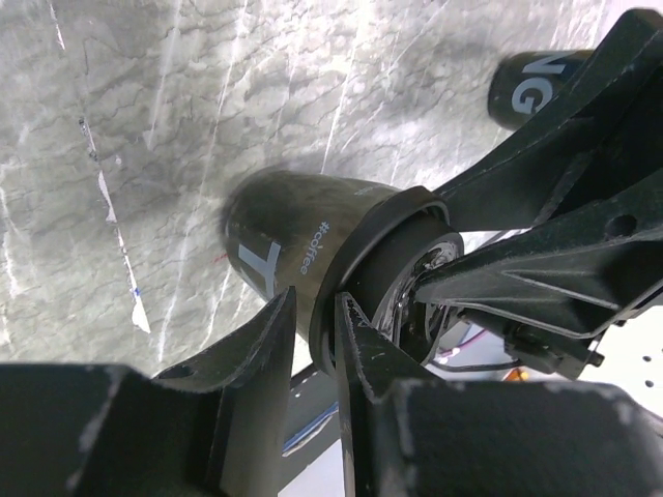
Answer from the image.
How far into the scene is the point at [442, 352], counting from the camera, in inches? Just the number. 20.7
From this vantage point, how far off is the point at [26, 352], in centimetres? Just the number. 17.1
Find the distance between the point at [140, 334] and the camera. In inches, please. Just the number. 8.1
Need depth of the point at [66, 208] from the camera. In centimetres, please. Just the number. 16.0
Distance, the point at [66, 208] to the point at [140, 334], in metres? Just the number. 0.076
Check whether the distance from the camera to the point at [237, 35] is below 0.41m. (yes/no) Yes
